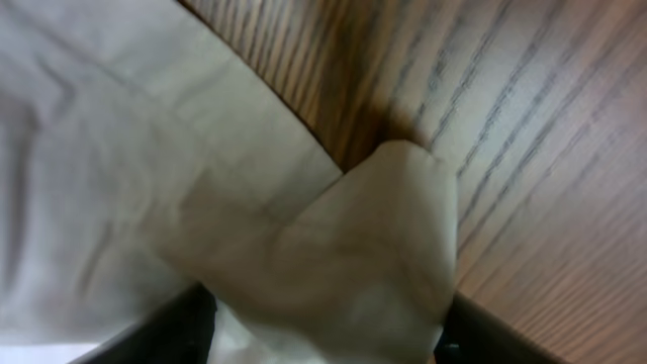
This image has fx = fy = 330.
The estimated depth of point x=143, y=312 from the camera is 0.131 meters.
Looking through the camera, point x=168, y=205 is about 0.111 meters away.
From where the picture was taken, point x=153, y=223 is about 0.113 meters away.
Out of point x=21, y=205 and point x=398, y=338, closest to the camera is point x=398, y=338.
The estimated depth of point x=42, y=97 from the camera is 0.095 meters.
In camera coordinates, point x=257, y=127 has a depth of 0.100 meters.
